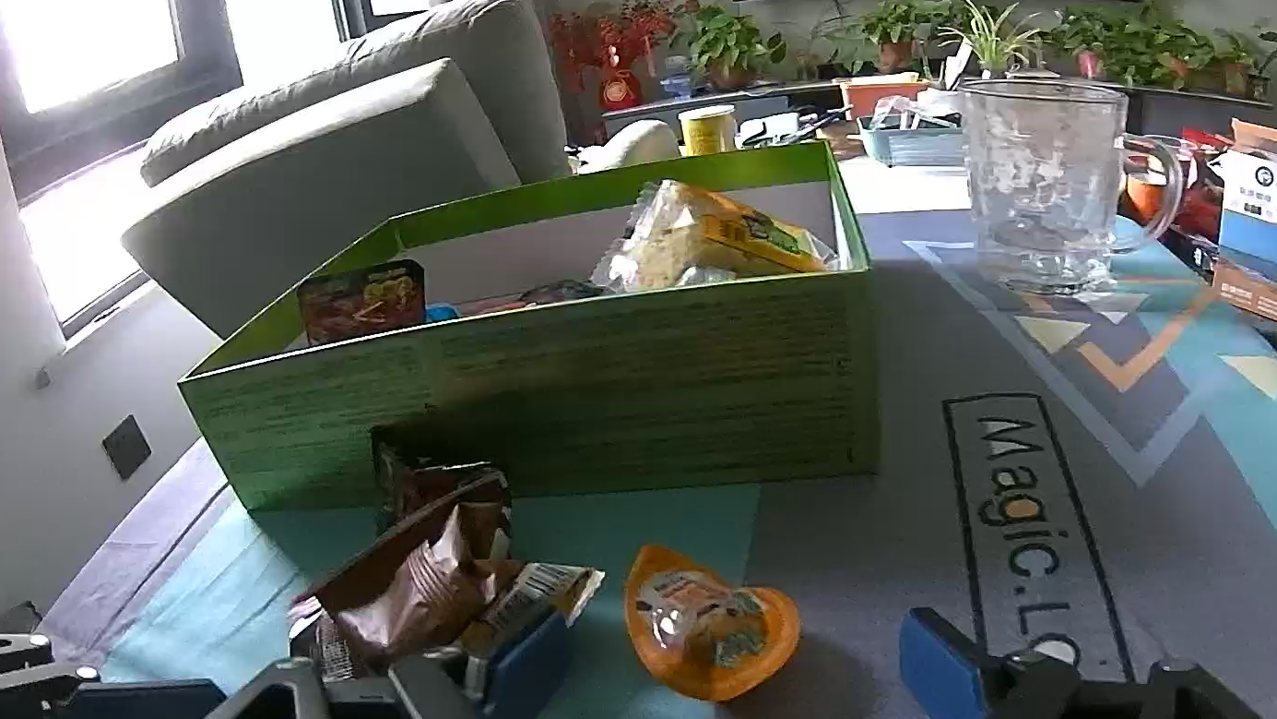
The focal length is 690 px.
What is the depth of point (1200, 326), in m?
0.258
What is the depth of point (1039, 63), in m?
2.047
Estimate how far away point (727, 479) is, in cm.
21.6
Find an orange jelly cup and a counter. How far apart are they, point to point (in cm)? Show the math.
Orange jelly cup: at (714, 623), depth ~ 14.4 cm
Counter: at (1188, 545), depth ~ 16.3 cm
Difference across the image ~ 13.4 cm
Depth difference = 16.3 - 14.4 = 1.9 cm
Straight-line distance = sqrt(difference across the image**2 + depth difference**2) = sqrt(13.4**2 + 1.9**2) = 13.5 cm
